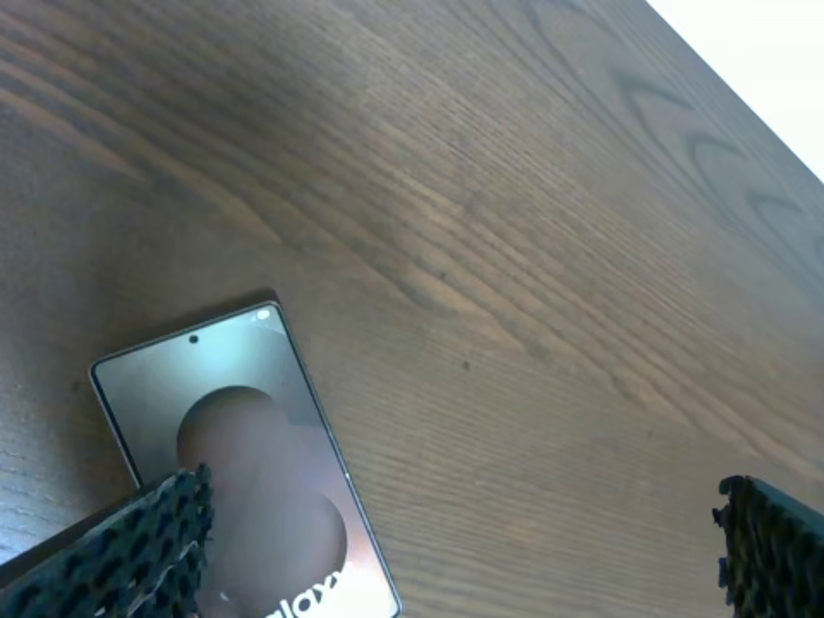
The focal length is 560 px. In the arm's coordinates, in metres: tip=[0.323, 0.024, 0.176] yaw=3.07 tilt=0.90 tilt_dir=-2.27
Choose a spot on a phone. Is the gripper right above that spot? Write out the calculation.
Phone: at (206, 392)
Spot straight below the gripper: (228, 463)
Error right in the picture: about -0.011 m
Error up in the picture: about 0.029 m
Picture right, in the arm's axes = (cos(yaw), sin(yaw)) = (cos(3.07), sin(3.07)) = (-0.997, 0.072)
Picture up, in the arm's axes = (-sin(yaw), cos(yaw)) = (-0.072, -0.997)
Move = error right * picture right + error up * picture up = -0.011 * (-0.997, 0.072) + 0.029 * (-0.072, -0.997) = (0.009, -0.030) m
New position = tip + move = (0.323, 0.024) + (0.009, -0.030) = (0.332, -0.006) m
Length of the move = sqrt(0.009^2 + (-0.030)^2) = 0.031 m
Lined up (within 0.02 m)? 0.031 >= 0.02, so no
